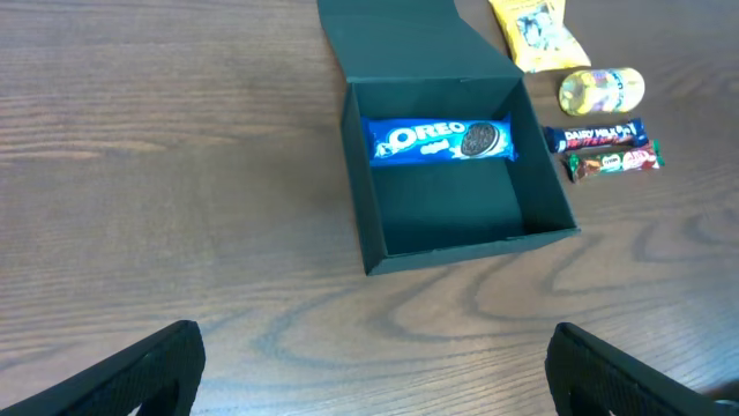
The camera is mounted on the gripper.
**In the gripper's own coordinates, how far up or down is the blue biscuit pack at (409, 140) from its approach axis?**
Shift 39mm down.

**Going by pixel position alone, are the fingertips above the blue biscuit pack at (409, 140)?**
No.

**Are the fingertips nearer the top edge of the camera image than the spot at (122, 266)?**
No.

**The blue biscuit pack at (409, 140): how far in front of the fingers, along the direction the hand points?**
That'd be 325mm.

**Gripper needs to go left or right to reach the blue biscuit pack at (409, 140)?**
Looks like right.

